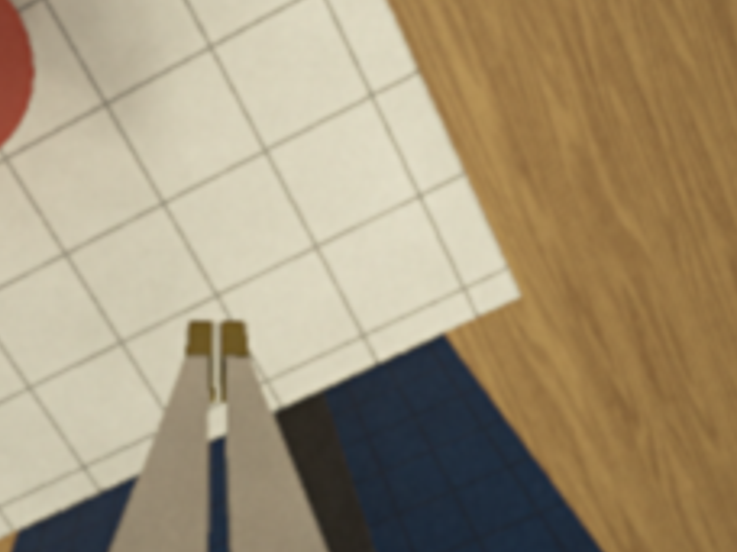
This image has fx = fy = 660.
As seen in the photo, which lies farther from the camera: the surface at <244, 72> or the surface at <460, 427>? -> the surface at <460, 427>
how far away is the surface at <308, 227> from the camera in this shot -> 27.0 centimeters
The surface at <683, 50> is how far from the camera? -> 128.4 centimeters
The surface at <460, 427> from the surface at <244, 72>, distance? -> 52.2 centimeters
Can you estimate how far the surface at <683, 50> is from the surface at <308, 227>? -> 122.1 centimeters
